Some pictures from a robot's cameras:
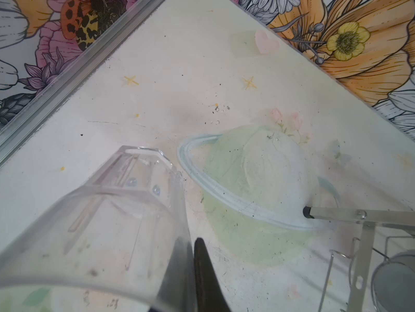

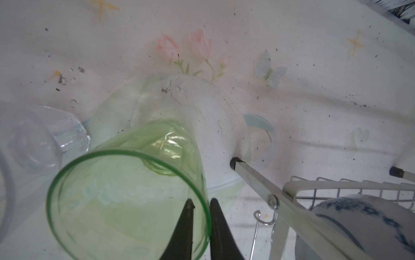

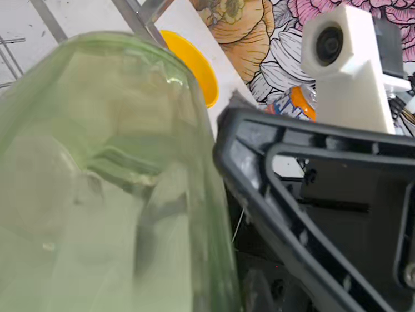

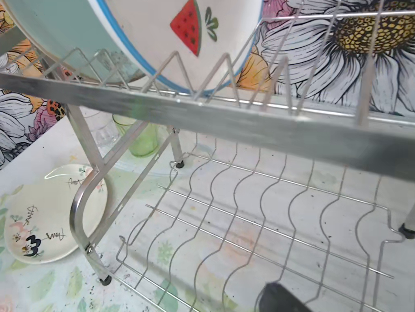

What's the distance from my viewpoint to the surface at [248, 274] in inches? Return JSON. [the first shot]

{"estimate_in": 9.8}

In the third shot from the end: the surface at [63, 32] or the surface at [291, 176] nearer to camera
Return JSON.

{"estimate": "surface at [63, 32]"}

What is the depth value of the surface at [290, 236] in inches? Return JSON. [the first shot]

{"estimate_in": 10.9}

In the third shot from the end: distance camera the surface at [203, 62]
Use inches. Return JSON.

{"estimate_in": 6.6}

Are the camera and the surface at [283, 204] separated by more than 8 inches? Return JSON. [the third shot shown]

{"estimate": false}

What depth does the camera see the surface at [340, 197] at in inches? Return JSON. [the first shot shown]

{"estimate_in": 12.3}

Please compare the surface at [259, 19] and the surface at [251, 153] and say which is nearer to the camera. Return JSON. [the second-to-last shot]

{"estimate": "surface at [251, 153]"}

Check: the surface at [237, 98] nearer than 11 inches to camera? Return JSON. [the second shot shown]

{"estimate": true}

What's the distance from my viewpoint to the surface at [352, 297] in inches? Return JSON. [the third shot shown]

{"estimate_in": 4.1}

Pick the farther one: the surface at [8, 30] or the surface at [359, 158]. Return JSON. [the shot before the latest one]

{"estimate": "surface at [8, 30]"}

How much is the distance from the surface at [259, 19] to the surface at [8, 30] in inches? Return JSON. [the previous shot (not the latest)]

{"estimate_in": 18.4}

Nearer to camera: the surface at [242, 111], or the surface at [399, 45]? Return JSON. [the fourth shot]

{"estimate": "surface at [242, 111]"}

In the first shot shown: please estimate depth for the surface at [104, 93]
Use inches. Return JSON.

{"estimate_in": 9.4}

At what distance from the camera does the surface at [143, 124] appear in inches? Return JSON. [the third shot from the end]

{"estimate_in": 6.3}

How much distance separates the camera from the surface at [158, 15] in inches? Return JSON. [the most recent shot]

{"estimate_in": 5.9}

